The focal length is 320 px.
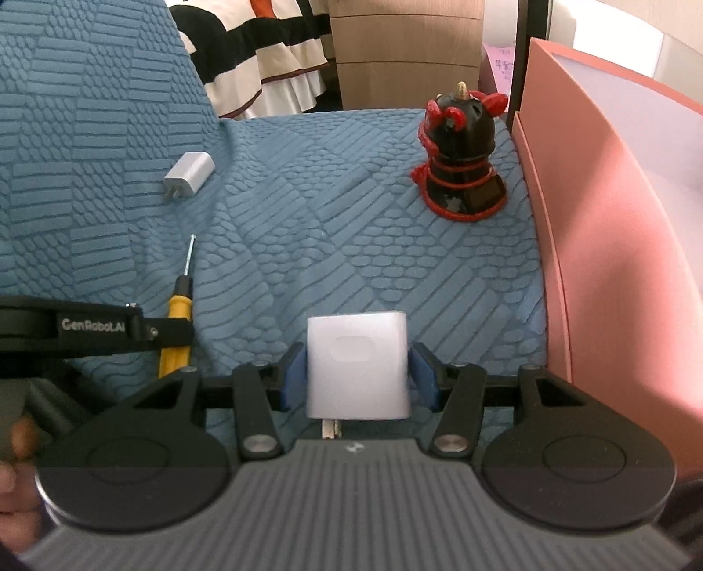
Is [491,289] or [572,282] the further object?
[491,289]

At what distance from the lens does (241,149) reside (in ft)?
1.098

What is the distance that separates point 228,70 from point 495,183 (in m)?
0.452

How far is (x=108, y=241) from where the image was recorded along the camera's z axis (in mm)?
247

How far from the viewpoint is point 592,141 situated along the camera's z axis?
13.2 centimetres

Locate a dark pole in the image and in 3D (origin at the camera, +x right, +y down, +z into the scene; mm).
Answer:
(520,55), at (171, -228, 254)

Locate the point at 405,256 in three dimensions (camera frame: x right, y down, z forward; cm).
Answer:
(3.4, -1.1, 23.0)

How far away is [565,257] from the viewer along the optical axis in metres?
0.166

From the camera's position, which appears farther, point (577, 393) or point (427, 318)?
point (427, 318)

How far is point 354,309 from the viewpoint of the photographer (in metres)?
0.210

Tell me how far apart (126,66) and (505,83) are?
1094 mm

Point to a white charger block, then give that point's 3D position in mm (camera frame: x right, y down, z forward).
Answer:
(358,365), at (1, 38, 131)

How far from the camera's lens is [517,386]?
0.079 metres

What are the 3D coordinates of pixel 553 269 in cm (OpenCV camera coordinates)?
(12.4, -0.1, 18.1)

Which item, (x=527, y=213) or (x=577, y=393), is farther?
(x=527, y=213)

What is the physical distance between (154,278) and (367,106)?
865 millimetres

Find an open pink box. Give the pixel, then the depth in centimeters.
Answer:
[606, 220], 11.9 centimeters

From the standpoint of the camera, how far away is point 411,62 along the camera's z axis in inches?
29.98

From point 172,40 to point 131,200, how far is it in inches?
8.15

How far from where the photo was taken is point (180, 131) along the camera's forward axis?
32.7 cm
